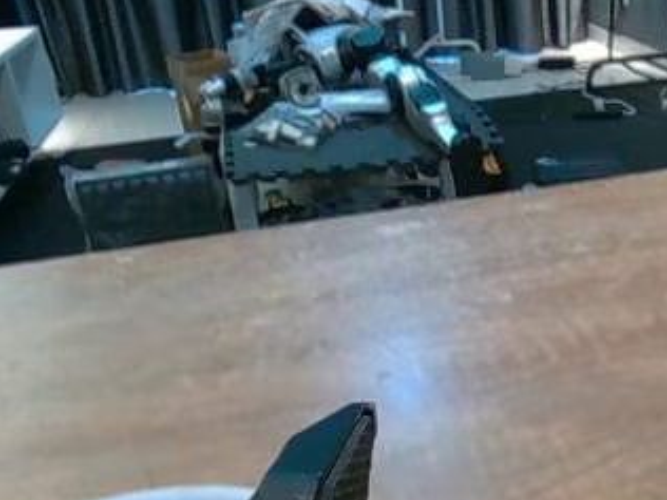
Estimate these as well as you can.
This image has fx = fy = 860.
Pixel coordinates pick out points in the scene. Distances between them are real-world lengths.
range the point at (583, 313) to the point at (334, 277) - 14.6 cm
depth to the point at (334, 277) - 48.7 cm
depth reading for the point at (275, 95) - 175.7 cm
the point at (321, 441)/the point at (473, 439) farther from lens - the point at (473, 439)
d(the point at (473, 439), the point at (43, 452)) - 17.4 cm
